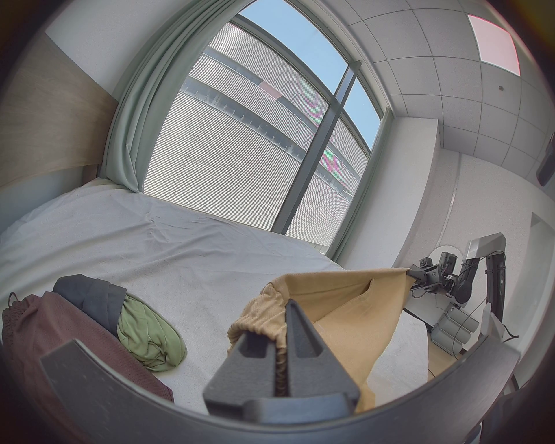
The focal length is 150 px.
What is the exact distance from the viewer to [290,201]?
1.554 metres

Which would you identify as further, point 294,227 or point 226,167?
point 294,227

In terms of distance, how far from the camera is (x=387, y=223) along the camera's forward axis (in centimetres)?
172.5

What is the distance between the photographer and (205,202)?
111.1 cm

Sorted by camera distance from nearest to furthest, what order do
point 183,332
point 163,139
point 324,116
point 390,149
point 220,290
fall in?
point 183,332 < point 220,290 < point 163,139 < point 324,116 < point 390,149

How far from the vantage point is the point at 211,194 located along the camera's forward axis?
112.0 centimetres

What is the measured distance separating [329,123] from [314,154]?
0.410m

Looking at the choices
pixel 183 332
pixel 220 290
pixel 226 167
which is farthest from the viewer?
pixel 226 167

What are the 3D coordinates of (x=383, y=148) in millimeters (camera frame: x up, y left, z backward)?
(1163, -1650, -1884)

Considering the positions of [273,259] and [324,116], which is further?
[324,116]

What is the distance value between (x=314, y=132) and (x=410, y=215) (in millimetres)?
1582

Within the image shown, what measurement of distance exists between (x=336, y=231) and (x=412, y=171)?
1.394 metres

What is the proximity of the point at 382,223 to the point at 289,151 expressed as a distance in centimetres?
154.2

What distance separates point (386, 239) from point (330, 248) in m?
0.797

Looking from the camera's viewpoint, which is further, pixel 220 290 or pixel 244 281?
pixel 244 281

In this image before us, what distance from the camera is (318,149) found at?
4.681ft

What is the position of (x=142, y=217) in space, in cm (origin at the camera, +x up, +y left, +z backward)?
(2.0, 57.8, -50.3)

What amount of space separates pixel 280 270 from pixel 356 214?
1.755 m

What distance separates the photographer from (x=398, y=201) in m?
1.659

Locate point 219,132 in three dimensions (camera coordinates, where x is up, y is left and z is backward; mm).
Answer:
(679, 437, -977)

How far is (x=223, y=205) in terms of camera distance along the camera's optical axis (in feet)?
3.971

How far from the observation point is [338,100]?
137.3 cm

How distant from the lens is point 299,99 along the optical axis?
122.4 cm
